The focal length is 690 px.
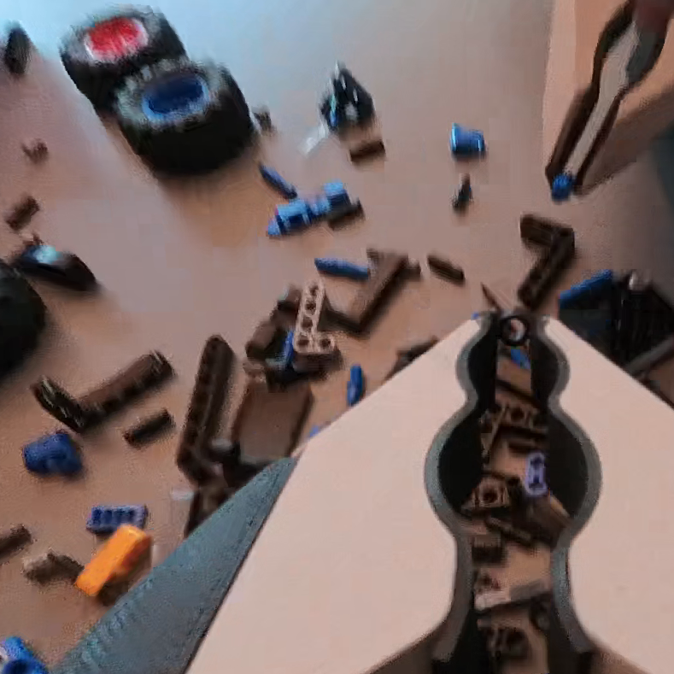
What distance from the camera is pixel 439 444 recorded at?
95mm

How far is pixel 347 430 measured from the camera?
10.2 centimetres

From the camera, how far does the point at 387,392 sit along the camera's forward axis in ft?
0.360

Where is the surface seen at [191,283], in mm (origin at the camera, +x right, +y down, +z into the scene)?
(-53, -20, 312)

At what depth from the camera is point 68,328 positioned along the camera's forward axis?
0.316m

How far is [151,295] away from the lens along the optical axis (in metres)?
0.314

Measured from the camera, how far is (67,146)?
0.395 meters

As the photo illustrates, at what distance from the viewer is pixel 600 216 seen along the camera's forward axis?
0.271 m

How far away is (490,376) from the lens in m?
0.129

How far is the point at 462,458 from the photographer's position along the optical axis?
0.328 ft
